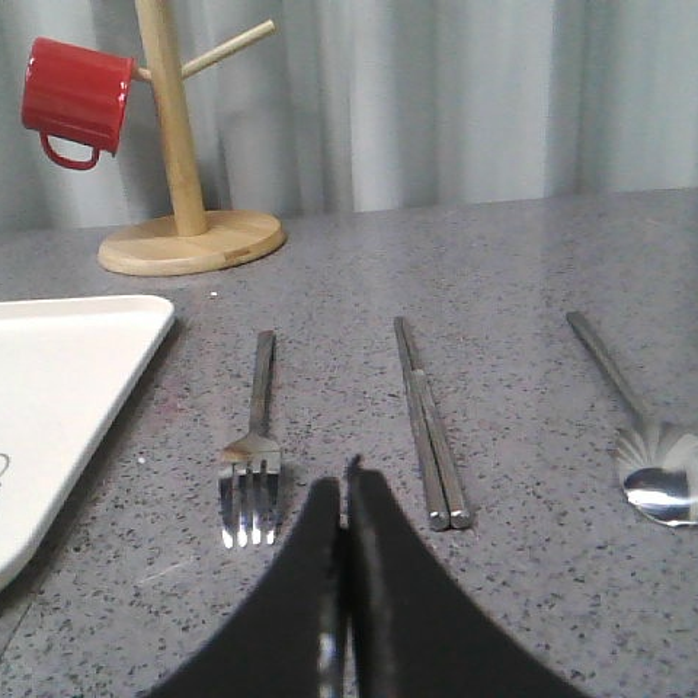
Does the claw lie to the left of the fork at (247, 480) here?
1) No
2) Yes
1
Quick one: left or right to line the gripper up with the spoon at (671, 476)?
1) right
2) left
1
